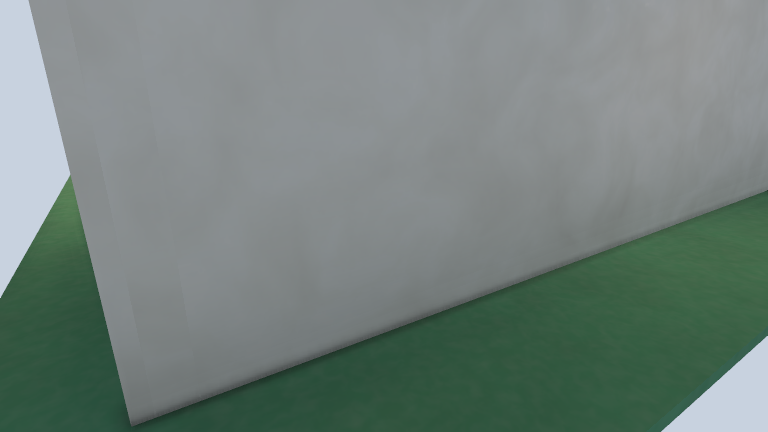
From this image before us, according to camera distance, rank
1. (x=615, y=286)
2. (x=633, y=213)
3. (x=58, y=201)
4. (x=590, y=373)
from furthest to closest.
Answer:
(x=58, y=201), (x=633, y=213), (x=615, y=286), (x=590, y=373)

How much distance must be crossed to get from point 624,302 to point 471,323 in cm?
60.1

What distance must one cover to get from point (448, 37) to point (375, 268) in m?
0.697

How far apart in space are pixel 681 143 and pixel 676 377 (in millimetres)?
1502

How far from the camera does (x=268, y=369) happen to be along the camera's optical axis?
1085 millimetres

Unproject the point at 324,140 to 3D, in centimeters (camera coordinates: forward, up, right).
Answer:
(100.7, 19.0, -15.0)

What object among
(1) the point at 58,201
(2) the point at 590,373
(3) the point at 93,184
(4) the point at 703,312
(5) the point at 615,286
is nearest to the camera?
(3) the point at 93,184

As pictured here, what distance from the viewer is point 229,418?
948 millimetres

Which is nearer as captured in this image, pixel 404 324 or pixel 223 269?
pixel 223 269

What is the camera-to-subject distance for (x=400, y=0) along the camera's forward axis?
1.024 m

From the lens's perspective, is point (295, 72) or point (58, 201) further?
point (58, 201)

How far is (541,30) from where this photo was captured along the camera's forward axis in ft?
4.344

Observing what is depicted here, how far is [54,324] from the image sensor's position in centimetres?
133.6

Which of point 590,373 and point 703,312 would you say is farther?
point 703,312

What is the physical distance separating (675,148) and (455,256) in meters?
1.514

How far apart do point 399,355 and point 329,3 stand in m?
0.950

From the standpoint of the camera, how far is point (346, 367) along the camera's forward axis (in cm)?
112.1

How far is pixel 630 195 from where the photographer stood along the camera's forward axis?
192.9cm

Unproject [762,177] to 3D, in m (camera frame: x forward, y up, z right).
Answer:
(2.929, 0.282, 2.772)

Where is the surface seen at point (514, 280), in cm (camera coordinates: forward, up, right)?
(159.2, -25.7, 51.9)

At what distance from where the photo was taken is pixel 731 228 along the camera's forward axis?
223.0cm

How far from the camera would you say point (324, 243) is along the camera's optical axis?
3.547 feet

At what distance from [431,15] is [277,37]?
44.0 cm
